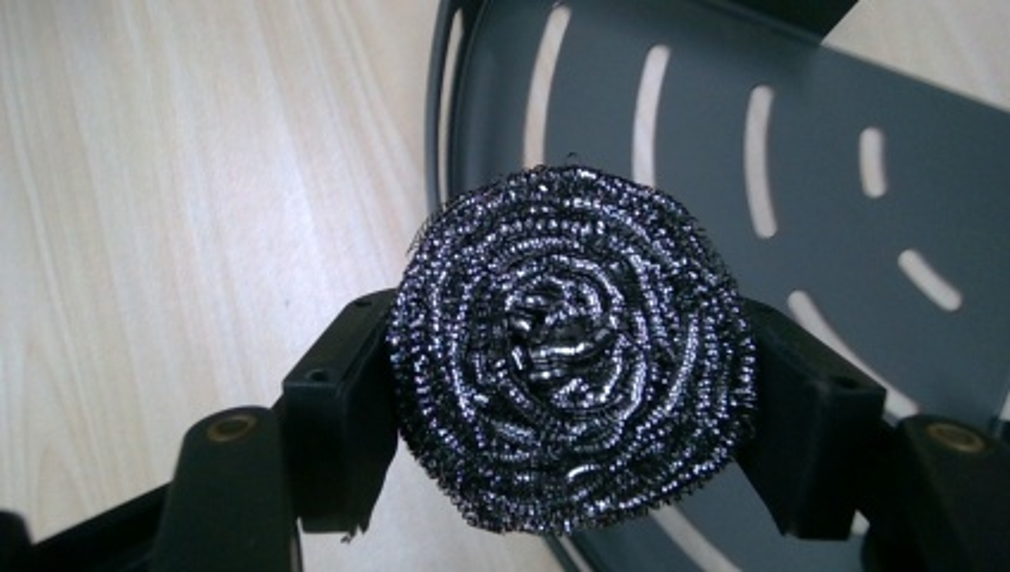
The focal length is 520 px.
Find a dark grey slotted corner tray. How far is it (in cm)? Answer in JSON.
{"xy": [930, 349], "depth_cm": 17.4}
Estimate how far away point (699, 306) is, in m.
0.073
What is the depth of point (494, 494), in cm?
7.2
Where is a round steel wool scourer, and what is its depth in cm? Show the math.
Position in the image: (570, 334)
Opposite edges: (510, 175), (619, 520)
Span in the image = sqrt((619 - 510)**2 + (520 - 175)**2) = 362 px
Physical span ~ 5.1 cm
Depth = focal length * physical span / span in the image = 520 * 5.1 / 362 = 7.3 cm
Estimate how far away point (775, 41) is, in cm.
19.1
